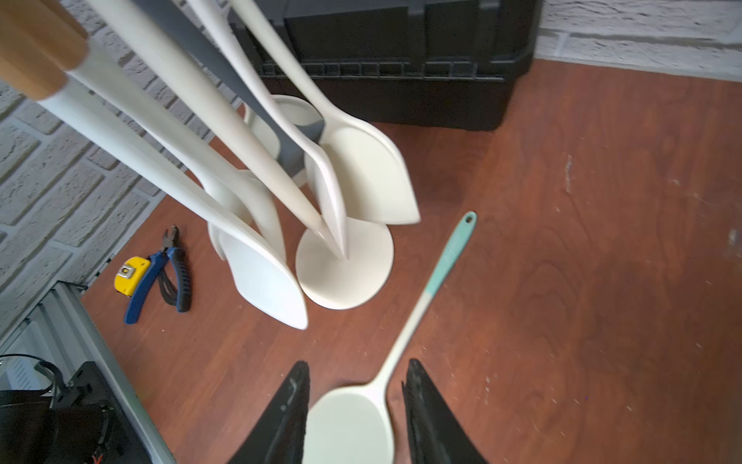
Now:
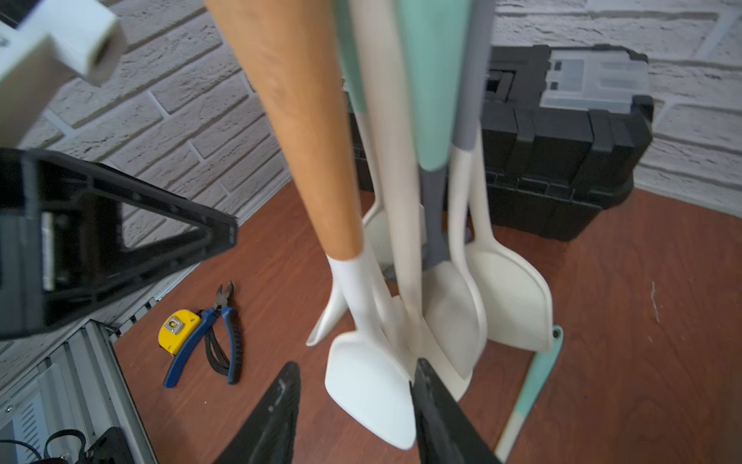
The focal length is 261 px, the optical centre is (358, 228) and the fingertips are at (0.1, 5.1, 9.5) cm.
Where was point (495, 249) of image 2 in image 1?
[345, 121]
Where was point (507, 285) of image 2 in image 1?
[367, 160]
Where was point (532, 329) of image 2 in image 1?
[398, 200]
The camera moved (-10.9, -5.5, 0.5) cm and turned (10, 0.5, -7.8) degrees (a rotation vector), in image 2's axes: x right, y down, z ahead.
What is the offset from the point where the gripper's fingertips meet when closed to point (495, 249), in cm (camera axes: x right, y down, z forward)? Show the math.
Match in image 1: (345, 121)
Lens distortion: small
With the camera's turn undone = (345, 121) rotated by (-10, -0.5, 7.8) degrees = (354, 170)
Disparity in x = 354 - 495 = -141 px
Pixels from centre = 354 - 358 = -4 px
Depth = (focal length * move right - pixels from centre * move ahead) / disparity = (261 * (-10.9) - (-4) * 0.5) / (-141) = (-2844.9 - (-2)) / (-141) = -2842.9 / (-141) = 20.2 cm
Right of the camera = (x - centre x) * depth / focal length = (495 - 358) * 20.2 / 261 = 10.6 cm
Down from the camera = (y - centre y) * depth / focal length = (249 - 228) * 20.2 / 261 = 1.6 cm
Offset = (right, down, depth) - fingertips = (10.6, 1.6, 20.2) - (0.1, 5.1, 9.5) = (10.5, -3.5, 10.7) cm
Between the fingers? no
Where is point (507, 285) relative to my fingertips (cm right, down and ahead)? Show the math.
Match in image 1: (367, 160)
Lens distortion: small
With the camera's turn undone = (367, 160) rotated by (-10, -0.5, 7.8) degrees = (370, 208)
Disparity in x = 370 - 507 = -137 px
Pixels from centre = 370 - 358 = 12 px
Depth = (focal length * move right - pixels from centre * move ahead) / disparity = (261 * (-10.9) - 12 * 0.5) / (-137) = (-2844.9 - 6) / (-137) = -2850.9 / (-137) = 20.8 cm
Right of the camera ~ 12.0 cm
Down from the camera ~ 4.3 cm
Offset = (right, down, depth) - fingertips = (12.0, 4.3, 20.8) - (0.1, 5.1, 9.5) = (11.9, -0.8, 11.3) cm
Between the fingers? no
